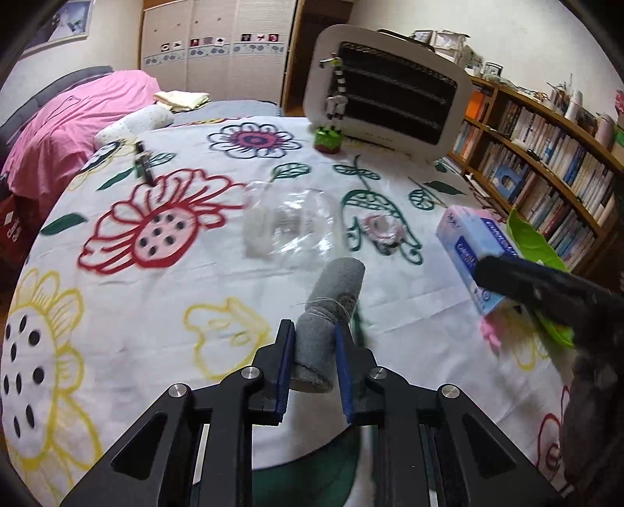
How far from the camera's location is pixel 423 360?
161 millimetres

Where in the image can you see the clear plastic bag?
[289, 222]

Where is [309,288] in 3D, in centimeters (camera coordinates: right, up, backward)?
(-0.3, -1.9, -18.7)

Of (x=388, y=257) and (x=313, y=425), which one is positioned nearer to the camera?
(x=313, y=425)

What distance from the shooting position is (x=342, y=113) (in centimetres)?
32.0

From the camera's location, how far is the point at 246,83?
101.27 inches

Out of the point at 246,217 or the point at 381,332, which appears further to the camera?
the point at 246,217

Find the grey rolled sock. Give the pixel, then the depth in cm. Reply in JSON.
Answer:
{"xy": [332, 312], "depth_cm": 12.6}

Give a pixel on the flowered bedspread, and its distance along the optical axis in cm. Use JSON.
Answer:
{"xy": [117, 312], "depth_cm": 13.8}

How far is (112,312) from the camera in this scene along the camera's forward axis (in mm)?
136

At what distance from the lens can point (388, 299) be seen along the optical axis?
193 millimetres

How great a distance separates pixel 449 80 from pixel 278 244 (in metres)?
0.444

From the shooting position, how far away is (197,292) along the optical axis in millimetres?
166

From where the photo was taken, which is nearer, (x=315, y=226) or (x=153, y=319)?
(x=153, y=319)

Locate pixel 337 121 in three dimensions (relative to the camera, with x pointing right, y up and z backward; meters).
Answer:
(0.040, 0.231, -0.337)

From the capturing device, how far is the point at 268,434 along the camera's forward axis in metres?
0.114

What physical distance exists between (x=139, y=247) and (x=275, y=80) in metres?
3.577

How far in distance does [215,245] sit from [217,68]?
3.646m

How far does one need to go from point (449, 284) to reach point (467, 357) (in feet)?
0.261

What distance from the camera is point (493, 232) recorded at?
210 millimetres
